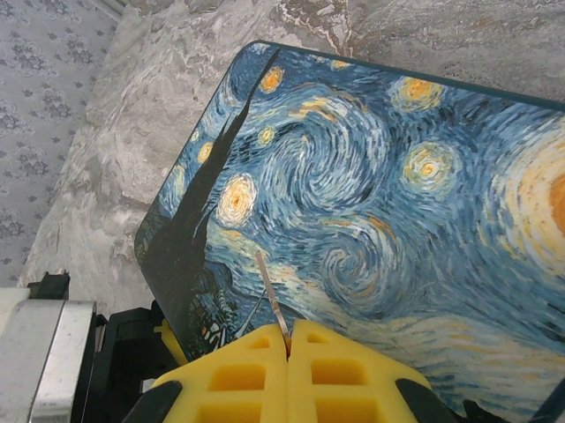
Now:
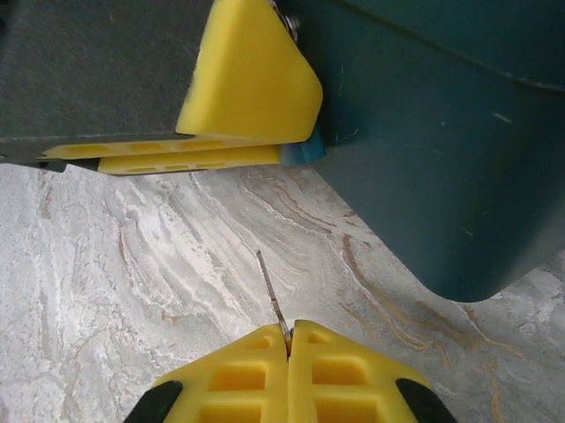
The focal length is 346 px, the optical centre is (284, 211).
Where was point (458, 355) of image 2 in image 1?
out of view
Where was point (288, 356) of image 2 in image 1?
on the gripper
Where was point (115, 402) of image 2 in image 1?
out of view
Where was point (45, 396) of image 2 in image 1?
out of view
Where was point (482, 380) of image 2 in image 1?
out of view
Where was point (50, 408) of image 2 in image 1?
out of view
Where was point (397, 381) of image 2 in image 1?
on the gripper
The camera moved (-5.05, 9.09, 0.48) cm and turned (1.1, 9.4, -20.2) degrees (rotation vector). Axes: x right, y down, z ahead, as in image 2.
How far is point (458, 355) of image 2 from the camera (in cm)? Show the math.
Same point in image 1: out of view, so can't triangulate
Estimated depth ≈ 11.1 cm
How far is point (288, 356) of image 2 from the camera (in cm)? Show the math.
Same point in image 1: it moves with the camera, so can't triangulate
Estimated depth ≈ 7.4 cm
